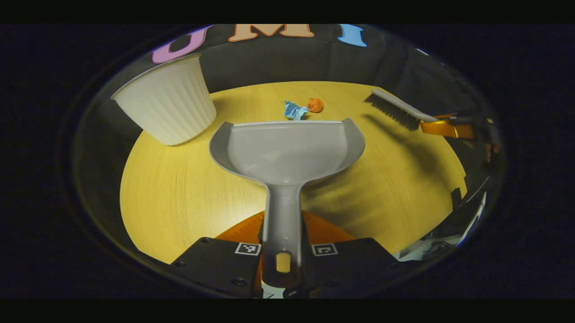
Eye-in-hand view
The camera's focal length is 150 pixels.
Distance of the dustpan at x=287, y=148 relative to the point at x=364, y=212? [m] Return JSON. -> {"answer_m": 0.153}
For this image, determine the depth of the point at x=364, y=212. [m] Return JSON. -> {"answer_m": 0.164}
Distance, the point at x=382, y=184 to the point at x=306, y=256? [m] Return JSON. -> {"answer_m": 0.187}
